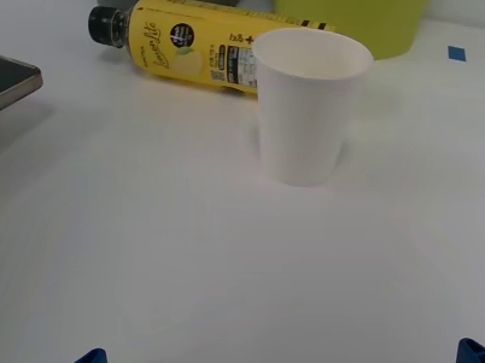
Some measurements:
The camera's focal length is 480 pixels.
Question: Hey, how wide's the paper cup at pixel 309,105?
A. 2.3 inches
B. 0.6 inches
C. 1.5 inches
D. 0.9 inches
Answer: A

